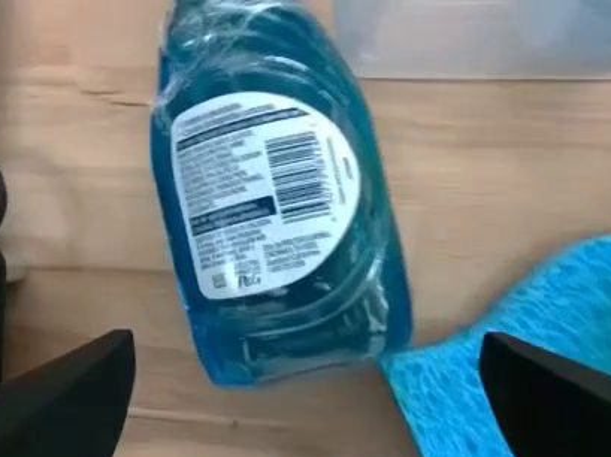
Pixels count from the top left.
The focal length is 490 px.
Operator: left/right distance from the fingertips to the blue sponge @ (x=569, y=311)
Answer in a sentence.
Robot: The side offset from the fingertips to the blue sponge @ (x=569, y=311) works out to 8.8 centimeters to the right.
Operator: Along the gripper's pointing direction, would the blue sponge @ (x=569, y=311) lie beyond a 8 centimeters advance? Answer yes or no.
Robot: No.
